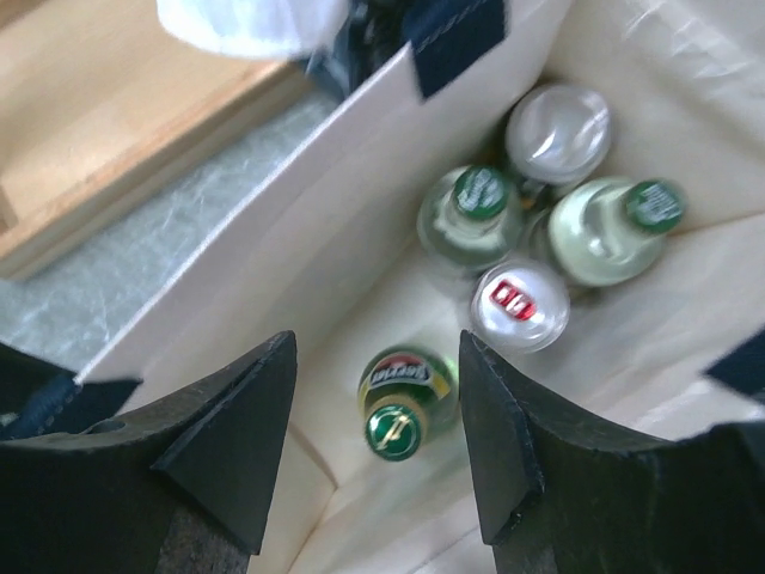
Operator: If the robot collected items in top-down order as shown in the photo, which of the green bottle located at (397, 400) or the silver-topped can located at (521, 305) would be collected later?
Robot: the green bottle
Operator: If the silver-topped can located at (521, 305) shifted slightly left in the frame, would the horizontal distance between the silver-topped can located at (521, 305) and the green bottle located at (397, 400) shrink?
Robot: yes
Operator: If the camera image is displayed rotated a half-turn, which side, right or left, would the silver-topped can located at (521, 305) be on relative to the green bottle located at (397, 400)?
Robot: left
